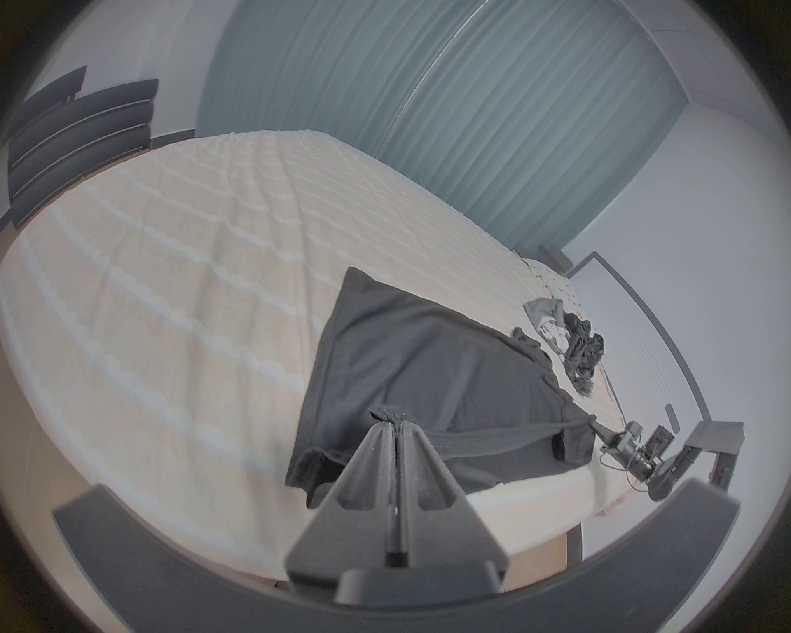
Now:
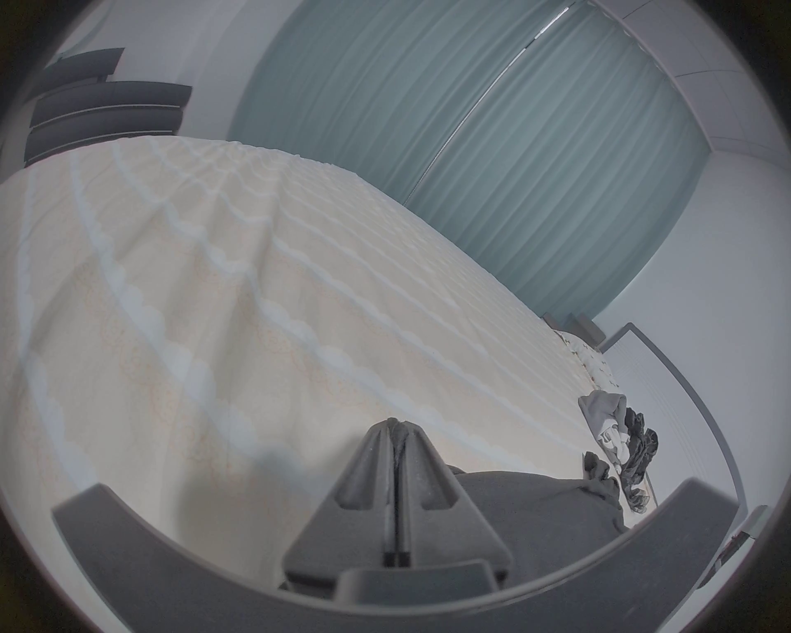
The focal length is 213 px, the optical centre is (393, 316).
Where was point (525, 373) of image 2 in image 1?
[465, 275]
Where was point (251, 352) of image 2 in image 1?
[311, 252]
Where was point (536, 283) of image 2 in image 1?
[506, 217]
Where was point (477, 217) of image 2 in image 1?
[445, 161]
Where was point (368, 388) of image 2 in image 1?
[359, 265]
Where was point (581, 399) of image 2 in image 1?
[526, 304]
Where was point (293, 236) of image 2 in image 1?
[307, 203]
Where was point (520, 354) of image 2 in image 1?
[465, 265]
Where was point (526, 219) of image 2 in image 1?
[491, 159]
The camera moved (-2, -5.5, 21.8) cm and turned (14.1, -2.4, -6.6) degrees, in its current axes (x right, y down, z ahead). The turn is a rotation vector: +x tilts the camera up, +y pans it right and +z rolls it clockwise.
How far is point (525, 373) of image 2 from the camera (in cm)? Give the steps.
Same point in image 1: (465, 275)
Lens distortion: too large to triangulate
Estimated depth ≈ 35.6 cm
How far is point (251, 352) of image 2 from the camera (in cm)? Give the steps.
Same point in image 1: (311, 252)
Lens distortion: too large to triangulate
Estimated depth ≈ 11.3 cm
